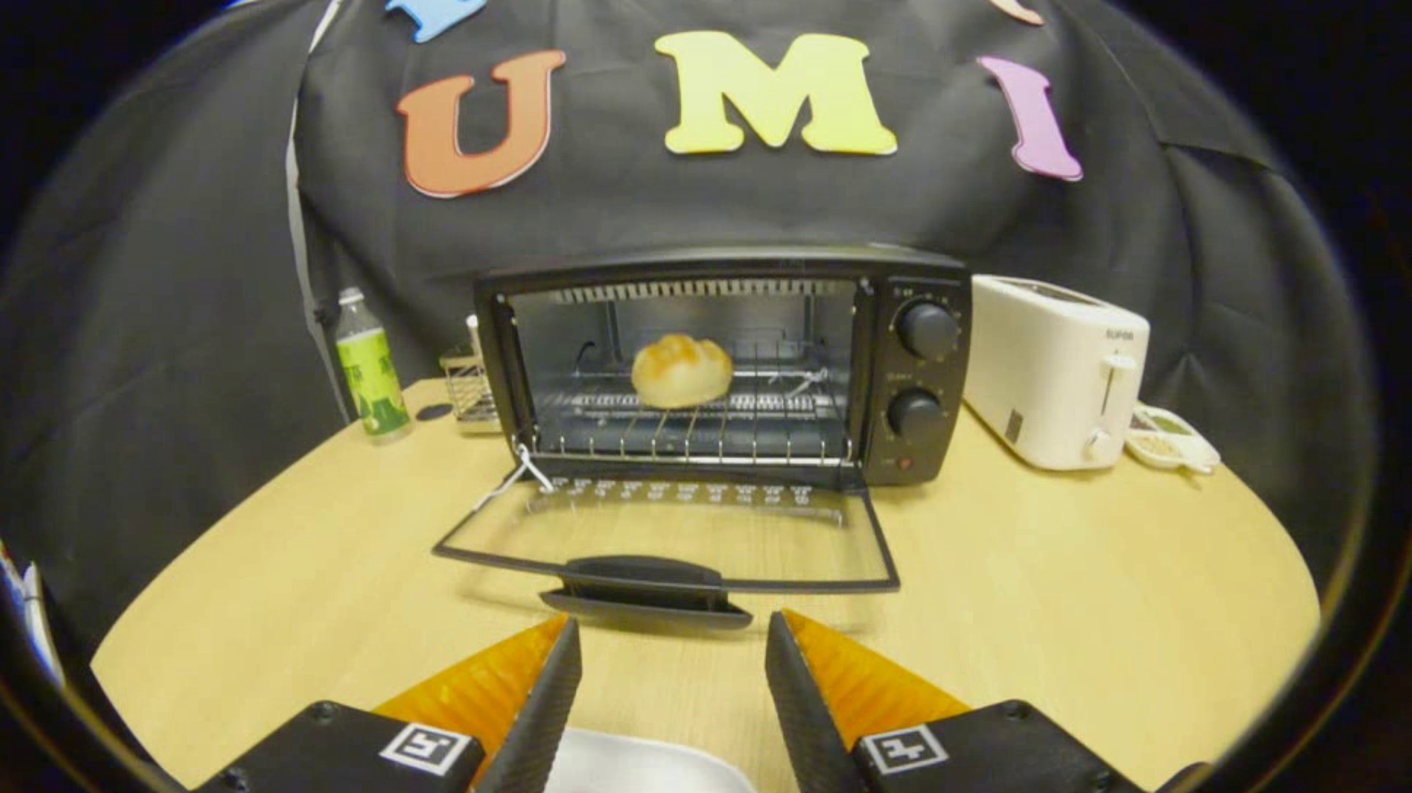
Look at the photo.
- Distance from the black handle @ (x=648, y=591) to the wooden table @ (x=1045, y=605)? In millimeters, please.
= 229
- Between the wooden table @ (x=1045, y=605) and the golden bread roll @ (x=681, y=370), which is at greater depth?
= golden bread roll
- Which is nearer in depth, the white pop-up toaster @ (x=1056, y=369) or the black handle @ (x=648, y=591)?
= black handle
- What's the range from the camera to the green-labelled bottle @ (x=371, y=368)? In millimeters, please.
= 453
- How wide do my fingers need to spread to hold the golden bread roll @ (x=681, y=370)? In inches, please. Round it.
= 3
